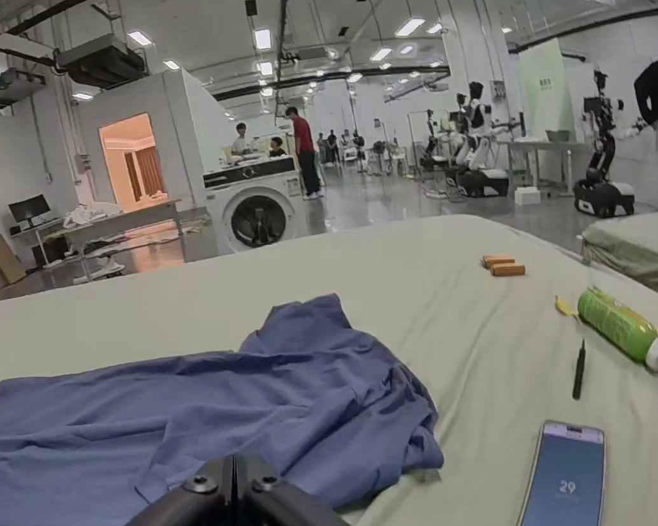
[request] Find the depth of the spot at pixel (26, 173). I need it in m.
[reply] 4.97 metres
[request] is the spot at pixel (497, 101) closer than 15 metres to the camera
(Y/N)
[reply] Y
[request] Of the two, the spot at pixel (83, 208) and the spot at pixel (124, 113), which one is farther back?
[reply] The spot at pixel (124, 113)
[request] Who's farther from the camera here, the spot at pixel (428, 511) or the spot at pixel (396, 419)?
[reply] The spot at pixel (396, 419)
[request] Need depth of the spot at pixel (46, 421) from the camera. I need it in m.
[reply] 0.37 metres
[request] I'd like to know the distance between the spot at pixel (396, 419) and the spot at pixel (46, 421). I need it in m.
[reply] 0.47 metres
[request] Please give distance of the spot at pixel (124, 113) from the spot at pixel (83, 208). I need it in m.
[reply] 5.30 metres
